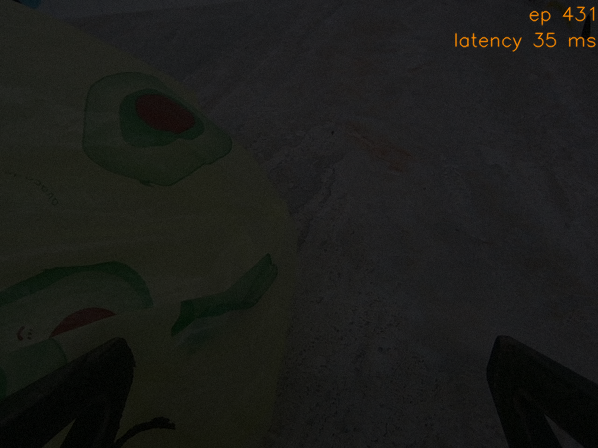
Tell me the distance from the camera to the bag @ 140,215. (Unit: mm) Roughly 119 mm.
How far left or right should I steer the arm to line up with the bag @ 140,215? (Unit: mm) Left by 55 mm.
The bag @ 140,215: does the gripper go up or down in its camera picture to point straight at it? Up.
